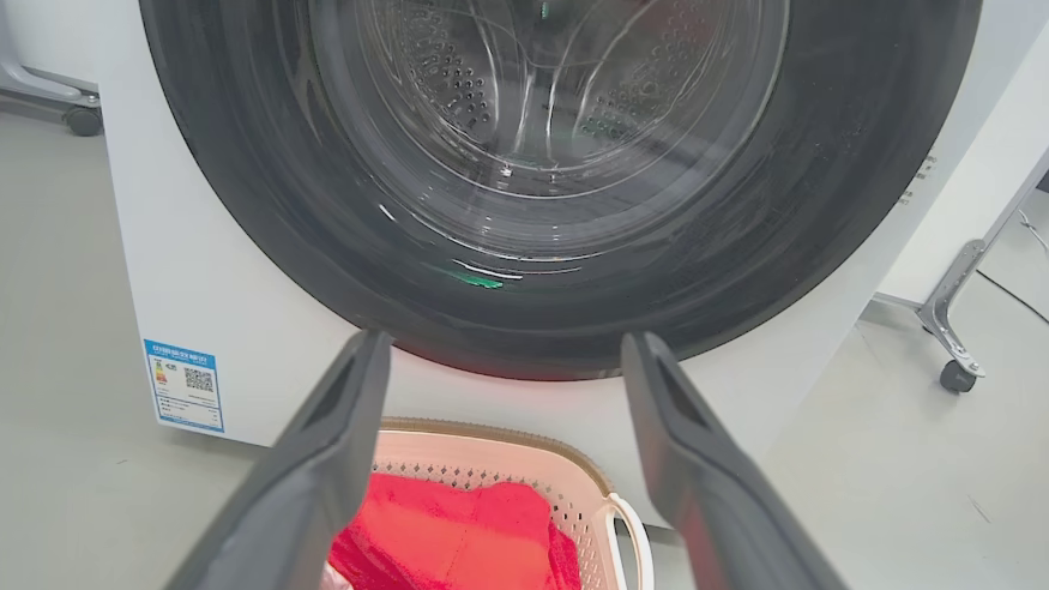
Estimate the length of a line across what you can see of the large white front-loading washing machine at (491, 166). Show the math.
Real size ~ 59.2 cm
Edge pixels: (112, 166), (950, 166)
Size in pixels = 950 - 112 = 838 px
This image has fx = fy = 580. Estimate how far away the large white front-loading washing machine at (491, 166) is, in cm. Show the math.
Distance = focal length * real size / size in pixels = 580 * 59.2 / 838 = 41.0 cm
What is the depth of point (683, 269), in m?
0.402
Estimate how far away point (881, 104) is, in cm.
32.8
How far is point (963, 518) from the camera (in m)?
0.833
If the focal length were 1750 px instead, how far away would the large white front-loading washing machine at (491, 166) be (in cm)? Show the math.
Distance = focal length * real size / size in pixels = 1750 * 59.2 / 838 = 123.6 cm
